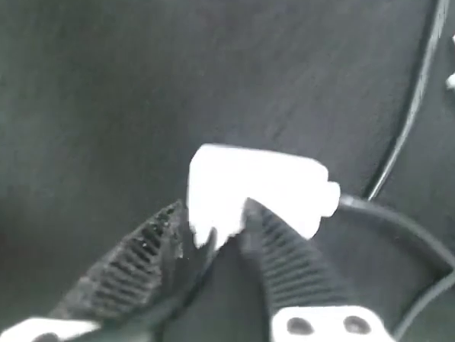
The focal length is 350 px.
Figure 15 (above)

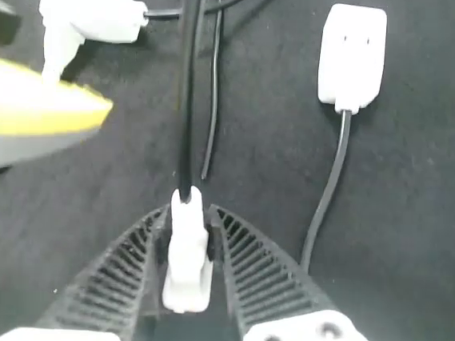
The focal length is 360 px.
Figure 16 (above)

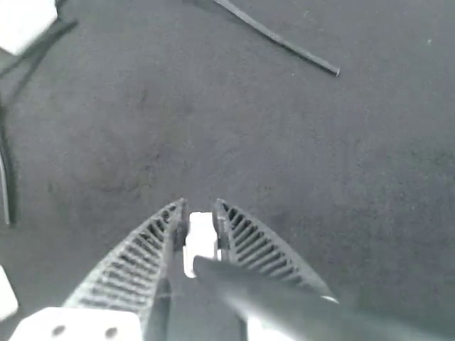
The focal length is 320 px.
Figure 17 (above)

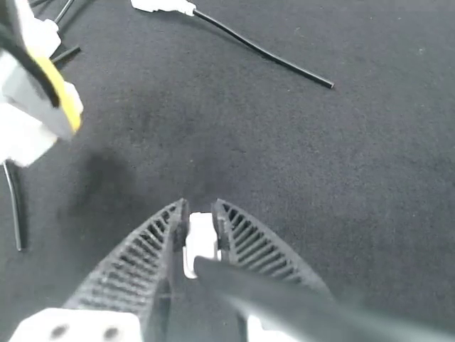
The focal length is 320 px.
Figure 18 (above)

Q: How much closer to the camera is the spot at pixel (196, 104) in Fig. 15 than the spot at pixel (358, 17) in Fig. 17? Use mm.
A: 127 mm
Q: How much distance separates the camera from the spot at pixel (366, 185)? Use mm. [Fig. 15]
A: about 141 mm
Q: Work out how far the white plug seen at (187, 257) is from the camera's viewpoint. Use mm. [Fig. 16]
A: about 117 mm
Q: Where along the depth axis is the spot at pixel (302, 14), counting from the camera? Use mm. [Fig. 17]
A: about 262 mm
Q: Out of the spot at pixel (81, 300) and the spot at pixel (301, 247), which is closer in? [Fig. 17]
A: the spot at pixel (81, 300)
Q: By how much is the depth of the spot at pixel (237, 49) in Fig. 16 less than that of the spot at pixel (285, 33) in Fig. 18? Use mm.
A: 56 mm
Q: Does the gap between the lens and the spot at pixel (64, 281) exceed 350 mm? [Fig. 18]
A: no
